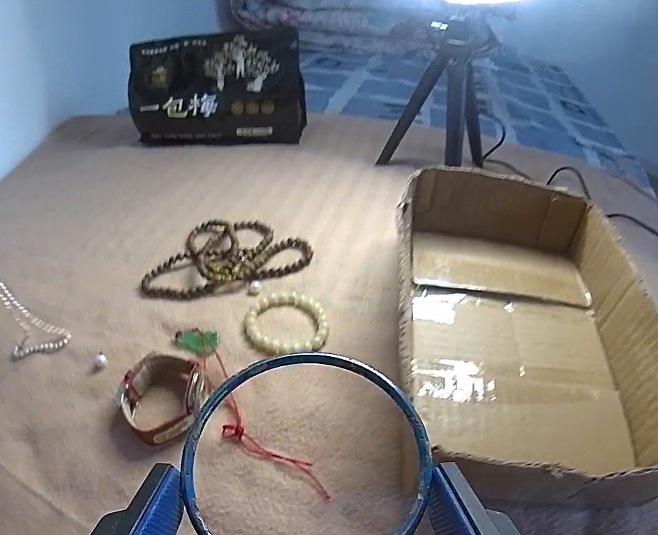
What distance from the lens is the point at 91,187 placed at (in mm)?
497

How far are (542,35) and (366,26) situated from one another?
0.747 metres

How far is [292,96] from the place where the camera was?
0.527 meters

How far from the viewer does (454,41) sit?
390 millimetres

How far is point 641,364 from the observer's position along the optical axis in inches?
9.28

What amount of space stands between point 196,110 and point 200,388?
1.378ft

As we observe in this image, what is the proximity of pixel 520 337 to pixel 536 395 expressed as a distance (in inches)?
2.01

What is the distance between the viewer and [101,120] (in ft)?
2.224

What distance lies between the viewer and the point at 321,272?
0.354 m

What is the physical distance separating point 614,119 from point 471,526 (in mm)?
1845

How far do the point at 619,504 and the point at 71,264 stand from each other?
480 mm

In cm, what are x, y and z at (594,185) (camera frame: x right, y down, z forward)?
(35.5, -12.7, 51.2)

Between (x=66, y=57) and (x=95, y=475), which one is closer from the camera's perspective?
(x=95, y=475)

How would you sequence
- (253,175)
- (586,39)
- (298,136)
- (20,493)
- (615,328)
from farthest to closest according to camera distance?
1. (586,39)
2. (298,136)
3. (253,175)
4. (615,328)
5. (20,493)

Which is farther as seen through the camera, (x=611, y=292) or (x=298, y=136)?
(x=298, y=136)

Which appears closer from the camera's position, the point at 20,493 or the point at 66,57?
the point at 20,493

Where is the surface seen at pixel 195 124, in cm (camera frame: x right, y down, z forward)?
(-17.3, -19.8, 55.2)

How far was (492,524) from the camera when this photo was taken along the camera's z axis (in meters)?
0.075

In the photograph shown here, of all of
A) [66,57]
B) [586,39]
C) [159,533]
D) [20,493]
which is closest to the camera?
[159,533]

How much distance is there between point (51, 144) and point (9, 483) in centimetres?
61.9

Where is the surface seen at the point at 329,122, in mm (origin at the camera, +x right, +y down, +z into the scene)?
(2, -211, 614)

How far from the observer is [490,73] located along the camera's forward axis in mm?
1018

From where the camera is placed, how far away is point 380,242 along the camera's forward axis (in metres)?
0.386
